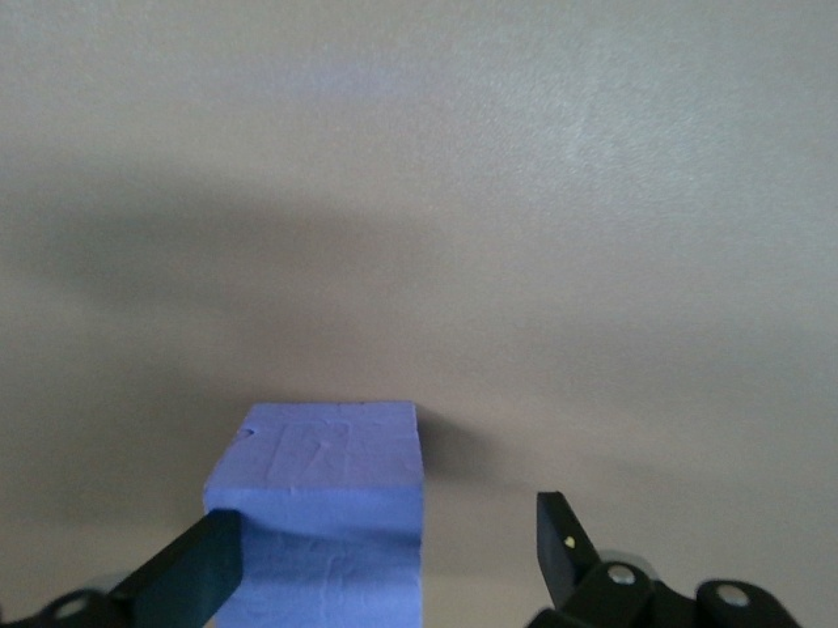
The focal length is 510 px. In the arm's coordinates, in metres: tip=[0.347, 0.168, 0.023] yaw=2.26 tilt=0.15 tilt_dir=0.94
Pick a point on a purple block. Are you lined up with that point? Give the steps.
Purple block: pixel (321, 504)
Spot straight below the gripper: (388, 500)
Gap right in the picture ≈ -0.017 m
Gap up in the picture ≈ 0.015 m
Picture right, in the arm's axes = (cos(yaw), sin(yaw)) = (cos(2.26), sin(2.26)) = (-0.636, 0.772)
Picture up, in the arm's axes = (-sin(yaw), cos(yaw)) = (-0.772, -0.636)
Move = gap right × picture right + gap up × picture up = -0.017 × (-0.636, 0.772) + 0.015 × (-0.772, -0.636) = (-0.001, -0.023) m
Goal = tip + move = (0.347, 0.168) + (-0.001, -0.023) = (0.346, 0.145) m
Distance to move = √((-0.001)² + (-0.023)²) = 0.023 m
Lined up (within 0.02 m)? 0.023 ≥ 0.02, so no
